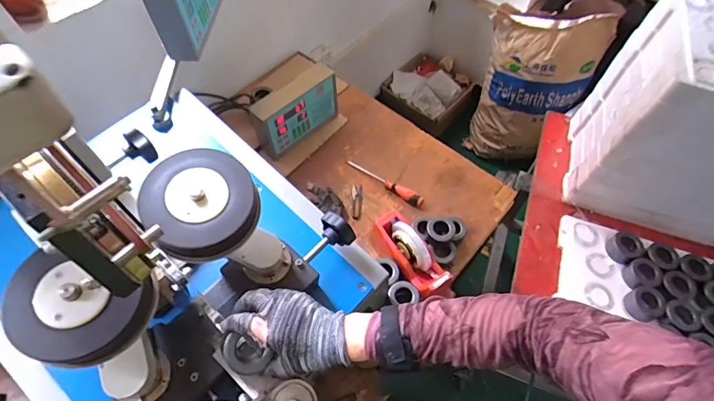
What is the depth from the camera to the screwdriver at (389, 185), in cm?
101.9
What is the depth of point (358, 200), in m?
1.002
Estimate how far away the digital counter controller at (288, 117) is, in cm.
103.7
